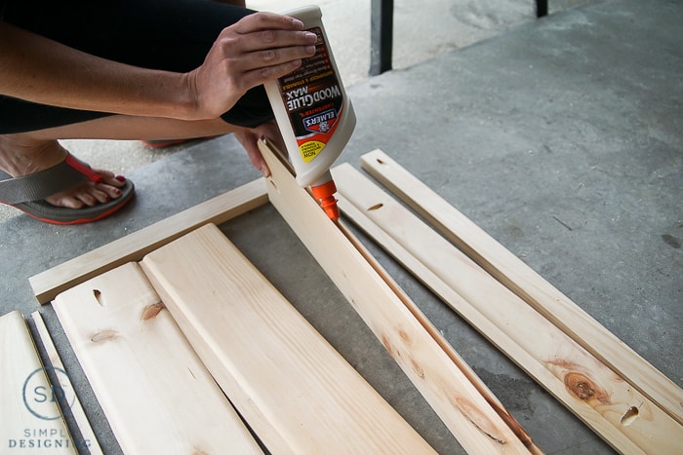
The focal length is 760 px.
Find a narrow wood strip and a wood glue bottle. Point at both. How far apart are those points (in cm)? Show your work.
Narrow wood strip: at (525, 282), depth ≈ 87.9 cm
Wood glue bottle: at (313, 113), depth ≈ 80.6 cm
Offset in the image plane ≈ 30.3 cm
Depth offset = 87.9 - 80.6 = 7.3 cm
Straight-line distance = √(offset in the image plane² + depth offset²) = √(30.3² + 7.3²) = 31.2 cm
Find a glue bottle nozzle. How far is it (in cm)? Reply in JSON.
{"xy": [327, 198], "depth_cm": 85.8}
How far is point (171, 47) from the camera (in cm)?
89.6
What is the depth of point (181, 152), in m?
1.177
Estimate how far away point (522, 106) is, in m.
1.193
